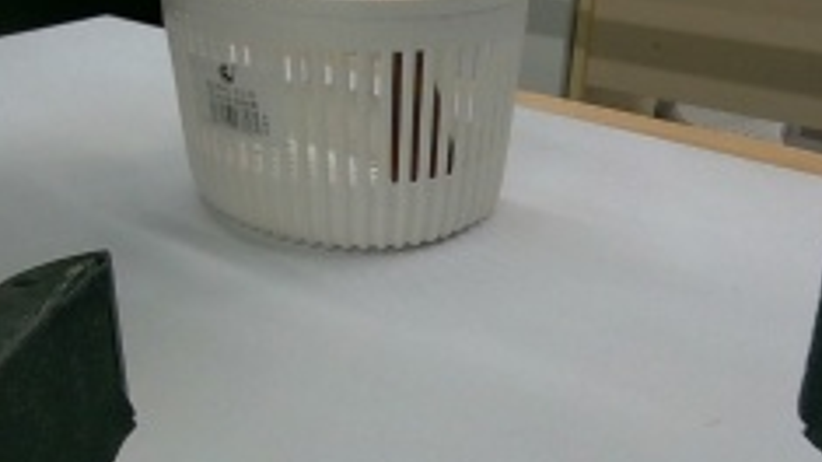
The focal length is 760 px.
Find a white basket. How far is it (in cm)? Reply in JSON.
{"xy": [344, 85], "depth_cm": 27.3}
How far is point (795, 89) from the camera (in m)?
1.326
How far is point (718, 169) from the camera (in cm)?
39.6
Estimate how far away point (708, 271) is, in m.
0.298
